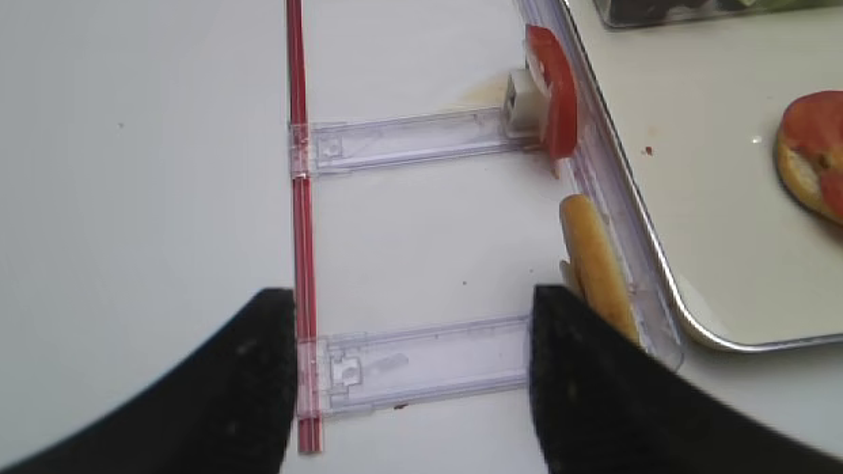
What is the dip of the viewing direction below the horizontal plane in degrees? 61
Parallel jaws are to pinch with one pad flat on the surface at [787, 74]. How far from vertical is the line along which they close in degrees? 1
